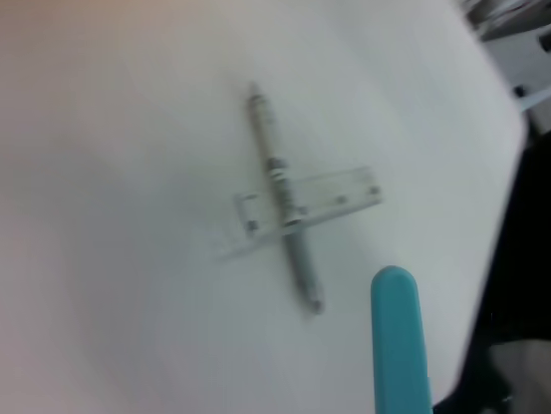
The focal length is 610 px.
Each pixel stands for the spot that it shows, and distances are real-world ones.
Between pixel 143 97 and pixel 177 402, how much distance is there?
15.9cm

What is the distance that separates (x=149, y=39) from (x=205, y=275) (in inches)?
5.50

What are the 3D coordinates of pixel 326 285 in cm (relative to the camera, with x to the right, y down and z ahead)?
(3.2, 4.9, 37.8)

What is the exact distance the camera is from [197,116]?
0.35 m

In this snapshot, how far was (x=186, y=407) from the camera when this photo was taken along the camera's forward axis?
0.925 ft

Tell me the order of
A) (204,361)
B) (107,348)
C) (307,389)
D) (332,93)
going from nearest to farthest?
(107,348) → (204,361) → (307,389) → (332,93)

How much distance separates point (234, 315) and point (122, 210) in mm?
81

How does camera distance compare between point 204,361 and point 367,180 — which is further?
point 367,180

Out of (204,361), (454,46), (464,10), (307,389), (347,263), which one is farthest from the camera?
(464,10)

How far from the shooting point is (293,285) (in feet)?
1.17

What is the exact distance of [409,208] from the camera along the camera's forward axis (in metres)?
0.48

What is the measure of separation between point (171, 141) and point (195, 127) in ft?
0.07

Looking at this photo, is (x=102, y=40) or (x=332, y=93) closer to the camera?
(x=102, y=40)

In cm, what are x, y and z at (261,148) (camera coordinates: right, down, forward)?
(-0.9, -3.7, 37.7)

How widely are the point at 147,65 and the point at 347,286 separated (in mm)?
183

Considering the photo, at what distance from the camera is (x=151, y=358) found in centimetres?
27.8

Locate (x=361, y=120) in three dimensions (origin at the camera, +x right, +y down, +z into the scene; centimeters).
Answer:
(6.6, -6.7, 47.1)

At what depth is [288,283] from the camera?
0.36 meters

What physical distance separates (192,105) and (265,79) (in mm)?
73

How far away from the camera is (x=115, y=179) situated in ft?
0.98

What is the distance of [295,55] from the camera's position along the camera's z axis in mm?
440

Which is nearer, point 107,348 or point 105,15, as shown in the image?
point 107,348

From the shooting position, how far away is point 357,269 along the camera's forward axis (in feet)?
1.33
